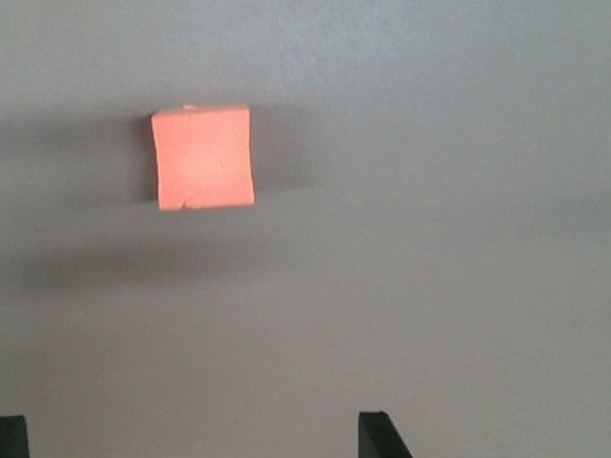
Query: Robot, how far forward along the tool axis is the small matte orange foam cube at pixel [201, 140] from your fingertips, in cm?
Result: 20.9 centimetres
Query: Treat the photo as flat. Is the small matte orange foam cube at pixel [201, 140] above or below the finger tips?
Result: above
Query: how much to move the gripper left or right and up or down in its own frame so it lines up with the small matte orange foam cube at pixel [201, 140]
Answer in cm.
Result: left: 0.7 centimetres / up: 8.7 centimetres
